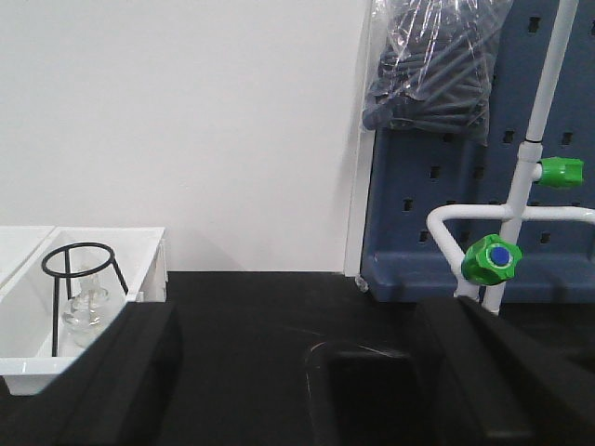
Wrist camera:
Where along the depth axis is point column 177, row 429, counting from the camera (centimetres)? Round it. Roughly 50 centimetres
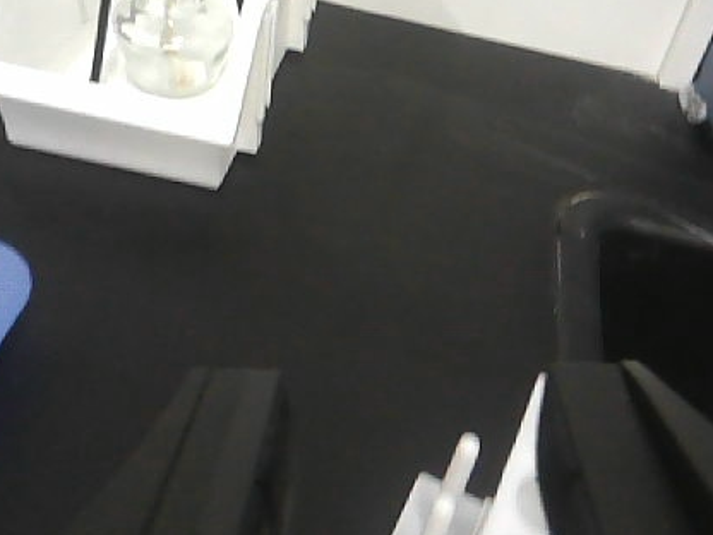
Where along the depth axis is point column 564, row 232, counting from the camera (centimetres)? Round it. Roughly 54 centimetres
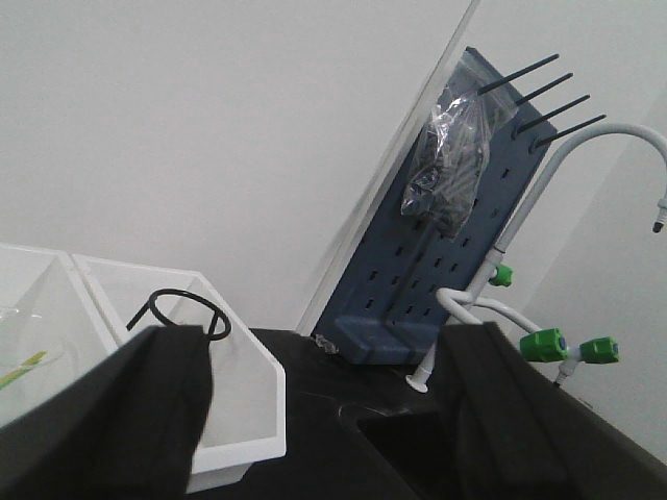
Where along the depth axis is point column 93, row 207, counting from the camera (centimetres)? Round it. Roughly 59 centimetres
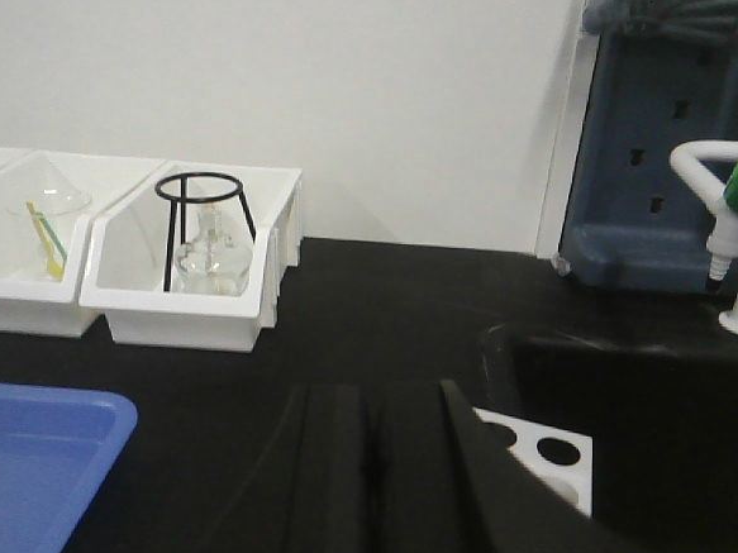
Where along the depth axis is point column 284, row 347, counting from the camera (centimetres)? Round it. Roughly 59 centimetres
